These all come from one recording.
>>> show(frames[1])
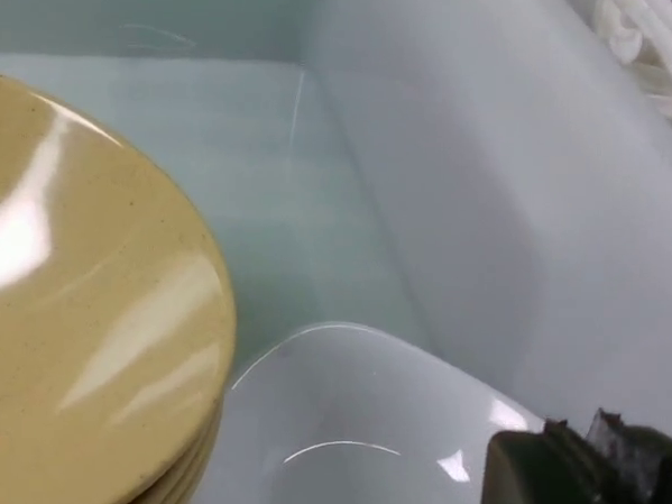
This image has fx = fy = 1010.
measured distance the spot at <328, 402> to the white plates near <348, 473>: 2.7 centimeters.
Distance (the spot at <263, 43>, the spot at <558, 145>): 26.5 centimeters.
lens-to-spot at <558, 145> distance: 39.5 centimeters.
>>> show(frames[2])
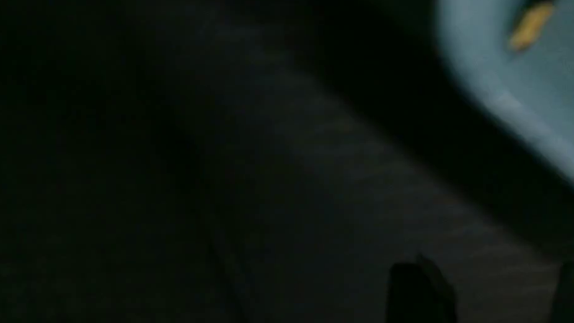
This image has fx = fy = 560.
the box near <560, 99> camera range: 24.6 centimeters.
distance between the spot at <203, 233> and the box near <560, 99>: 16.4 centimeters.
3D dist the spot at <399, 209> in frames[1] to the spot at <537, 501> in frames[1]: 41.0 centimeters.
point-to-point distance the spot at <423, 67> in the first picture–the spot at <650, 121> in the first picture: 14.2 centimeters.
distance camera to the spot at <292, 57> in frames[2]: 22.3 centimeters.
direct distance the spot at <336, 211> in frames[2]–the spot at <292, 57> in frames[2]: 6.7 centimeters.
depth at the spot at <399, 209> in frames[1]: 51.0 centimeters.
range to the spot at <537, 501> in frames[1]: 10.2 centimeters.
